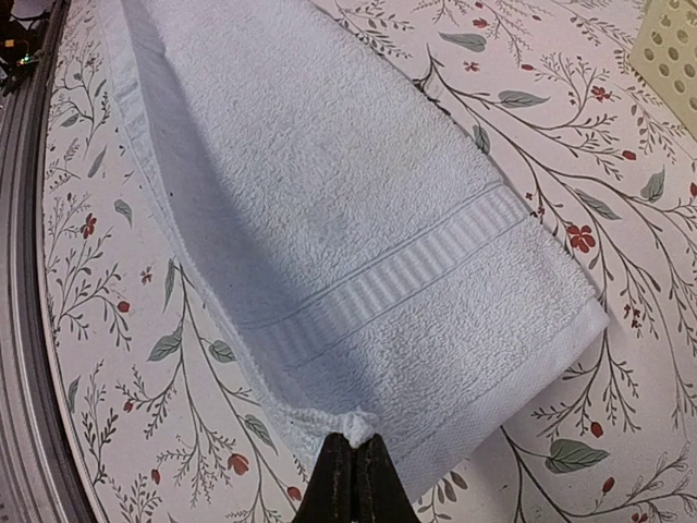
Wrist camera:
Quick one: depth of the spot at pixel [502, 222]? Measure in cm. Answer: 16.7cm
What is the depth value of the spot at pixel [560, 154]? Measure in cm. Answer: 17.7cm
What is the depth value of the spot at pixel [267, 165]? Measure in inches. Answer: 7.8in
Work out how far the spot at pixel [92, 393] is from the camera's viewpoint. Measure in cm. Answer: 18.7cm
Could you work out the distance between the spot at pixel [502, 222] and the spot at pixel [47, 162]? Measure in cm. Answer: 38.5cm
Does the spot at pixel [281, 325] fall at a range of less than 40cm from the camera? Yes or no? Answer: yes
